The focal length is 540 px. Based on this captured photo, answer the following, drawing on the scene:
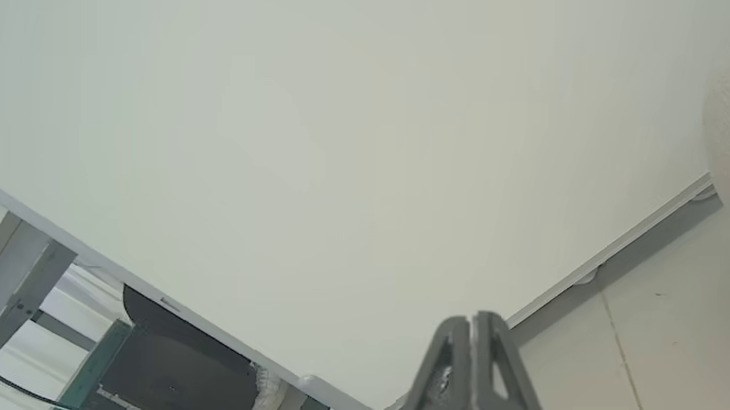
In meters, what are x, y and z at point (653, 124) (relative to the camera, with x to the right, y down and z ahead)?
(0.398, -0.116, 0.712)

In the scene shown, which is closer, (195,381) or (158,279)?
(158,279)

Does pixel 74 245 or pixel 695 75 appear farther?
pixel 74 245

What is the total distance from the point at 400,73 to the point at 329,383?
57.7cm

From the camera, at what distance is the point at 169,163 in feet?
2.70

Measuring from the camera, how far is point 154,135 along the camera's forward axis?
2.650 ft

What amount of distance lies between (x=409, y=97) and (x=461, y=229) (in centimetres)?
21.1

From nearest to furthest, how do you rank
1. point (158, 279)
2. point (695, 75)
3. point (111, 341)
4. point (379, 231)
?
1. point (695, 75)
2. point (379, 231)
3. point (158, 279)
4. point (111, 341)

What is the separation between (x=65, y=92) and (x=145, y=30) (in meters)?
0.14

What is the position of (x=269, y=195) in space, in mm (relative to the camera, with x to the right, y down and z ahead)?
(-134, -11, 830)

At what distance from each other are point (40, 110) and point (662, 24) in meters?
0.81

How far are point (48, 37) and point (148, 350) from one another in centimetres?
115.1

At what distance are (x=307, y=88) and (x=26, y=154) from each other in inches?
15.96

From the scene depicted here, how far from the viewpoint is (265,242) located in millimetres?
866

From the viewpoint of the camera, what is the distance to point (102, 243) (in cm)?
90.0

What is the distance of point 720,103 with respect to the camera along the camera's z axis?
0.40 metres

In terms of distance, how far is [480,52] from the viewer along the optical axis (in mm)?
704

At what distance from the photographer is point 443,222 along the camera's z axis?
2.683 feet

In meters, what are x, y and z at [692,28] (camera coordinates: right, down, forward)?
(0.412, -0.229, 0.654)

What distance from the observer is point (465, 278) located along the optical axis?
858 millimetres

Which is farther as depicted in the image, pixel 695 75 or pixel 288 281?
pixel 288 281

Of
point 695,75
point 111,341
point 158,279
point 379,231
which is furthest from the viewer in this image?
point 111,341

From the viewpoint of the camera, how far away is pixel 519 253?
826mm
